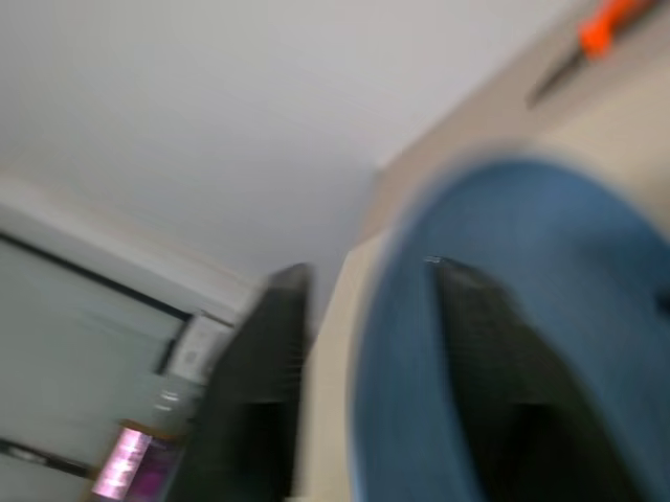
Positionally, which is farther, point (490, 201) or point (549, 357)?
point (490, 201)

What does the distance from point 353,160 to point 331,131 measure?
0.249 ft

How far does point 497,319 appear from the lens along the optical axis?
0.072m

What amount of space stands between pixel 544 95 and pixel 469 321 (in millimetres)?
462

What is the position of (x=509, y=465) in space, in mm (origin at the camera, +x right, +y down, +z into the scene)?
(28, 34, 64)

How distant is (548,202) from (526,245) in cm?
2.0

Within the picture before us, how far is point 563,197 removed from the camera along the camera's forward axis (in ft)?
0.532

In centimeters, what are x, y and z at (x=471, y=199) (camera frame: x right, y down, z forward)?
(4.7, -1.7, 13.6)

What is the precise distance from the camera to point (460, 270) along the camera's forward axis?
0.087m

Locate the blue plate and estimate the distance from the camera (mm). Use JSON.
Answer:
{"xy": [523, 241], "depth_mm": 157}

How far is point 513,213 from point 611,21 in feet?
1.239

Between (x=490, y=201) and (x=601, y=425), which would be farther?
(x=490, y=201)

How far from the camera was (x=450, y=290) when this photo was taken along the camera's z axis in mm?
82

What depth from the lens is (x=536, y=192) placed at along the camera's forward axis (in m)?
0.158

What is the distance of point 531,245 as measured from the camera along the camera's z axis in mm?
159

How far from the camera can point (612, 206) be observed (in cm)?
16.3

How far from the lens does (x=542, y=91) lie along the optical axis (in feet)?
1.478
